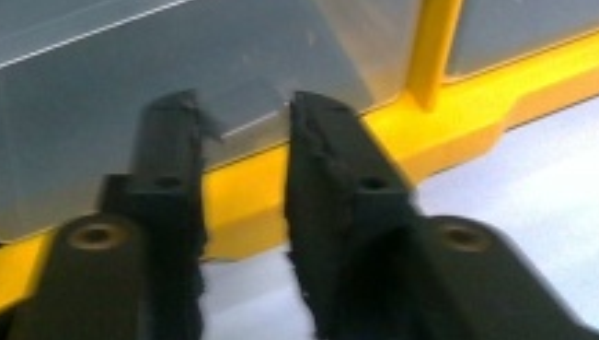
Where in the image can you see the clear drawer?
[155,56]

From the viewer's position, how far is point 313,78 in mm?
138

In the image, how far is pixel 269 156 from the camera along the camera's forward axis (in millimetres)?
154

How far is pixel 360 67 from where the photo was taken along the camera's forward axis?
5.59 inches

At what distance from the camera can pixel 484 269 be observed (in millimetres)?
72

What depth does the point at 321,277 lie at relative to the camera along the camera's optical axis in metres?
0.090

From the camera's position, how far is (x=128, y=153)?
12.5cm

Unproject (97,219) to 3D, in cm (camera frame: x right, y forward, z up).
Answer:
(-2.6, 7.5, -0.7)

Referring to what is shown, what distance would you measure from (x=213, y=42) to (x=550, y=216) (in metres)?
0.107

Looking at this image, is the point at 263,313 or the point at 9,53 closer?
the point at 9,53

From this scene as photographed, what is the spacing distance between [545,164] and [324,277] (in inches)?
4.52

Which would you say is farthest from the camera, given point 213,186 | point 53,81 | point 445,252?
point 213,186

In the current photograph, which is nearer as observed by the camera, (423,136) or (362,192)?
(362,192)

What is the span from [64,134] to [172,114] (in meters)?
0.028

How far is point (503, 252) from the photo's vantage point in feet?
0.249

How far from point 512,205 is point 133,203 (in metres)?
0.125

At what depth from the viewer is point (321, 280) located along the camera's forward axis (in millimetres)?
90

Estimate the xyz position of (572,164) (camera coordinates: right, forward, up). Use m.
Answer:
(0.074, 0.182, 0.002)
